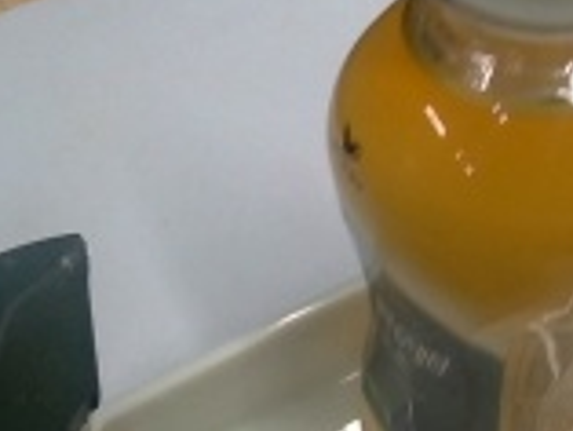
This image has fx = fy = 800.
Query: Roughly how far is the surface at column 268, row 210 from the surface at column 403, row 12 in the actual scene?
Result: about 0.165 meters
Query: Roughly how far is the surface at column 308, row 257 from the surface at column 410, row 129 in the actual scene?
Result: about 0.155 meters
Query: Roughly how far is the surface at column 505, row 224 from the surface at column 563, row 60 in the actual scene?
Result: about 0.023 meters
